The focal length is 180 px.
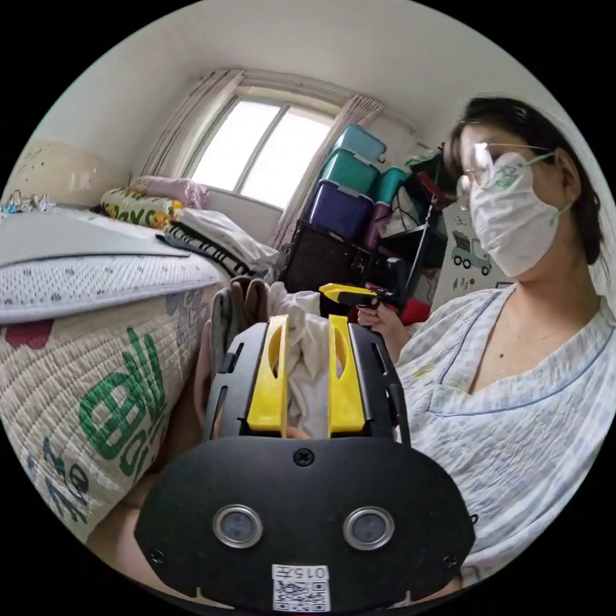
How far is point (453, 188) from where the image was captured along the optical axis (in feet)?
1.954

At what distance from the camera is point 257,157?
191.4cm

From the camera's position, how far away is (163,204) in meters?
1.182

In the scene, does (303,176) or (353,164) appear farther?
(303,176)

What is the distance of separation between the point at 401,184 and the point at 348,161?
0.487 m

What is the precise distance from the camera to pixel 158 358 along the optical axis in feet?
0.772

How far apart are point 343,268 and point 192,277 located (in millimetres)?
1231

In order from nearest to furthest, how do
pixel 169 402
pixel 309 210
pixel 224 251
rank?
1. pixel 169 402
2. pixel 224 251
3. pixel 309 210

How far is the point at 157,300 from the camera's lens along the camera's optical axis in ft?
0.829

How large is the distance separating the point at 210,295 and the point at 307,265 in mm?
1059

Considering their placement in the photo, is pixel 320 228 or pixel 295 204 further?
pixel 295 204

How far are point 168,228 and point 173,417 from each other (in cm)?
73.6

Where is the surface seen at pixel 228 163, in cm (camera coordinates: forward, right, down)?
(190.3, -106.4, -194.7)

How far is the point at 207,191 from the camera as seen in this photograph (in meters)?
1.681

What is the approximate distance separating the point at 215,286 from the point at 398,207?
47.84 inches

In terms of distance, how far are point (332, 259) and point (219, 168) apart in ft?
6.912

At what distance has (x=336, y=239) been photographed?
139.4cm

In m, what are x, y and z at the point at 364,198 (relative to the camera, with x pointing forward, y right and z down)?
(1.296, 0.457, -0.887)

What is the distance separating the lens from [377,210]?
1239 millimetres

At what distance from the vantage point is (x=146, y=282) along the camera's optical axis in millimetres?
221

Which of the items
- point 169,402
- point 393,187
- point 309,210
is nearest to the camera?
point 169,402

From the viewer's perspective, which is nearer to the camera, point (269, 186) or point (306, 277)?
point (306, 277)

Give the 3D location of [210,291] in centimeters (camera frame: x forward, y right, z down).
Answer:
(47.2, -27.2, -4.7)
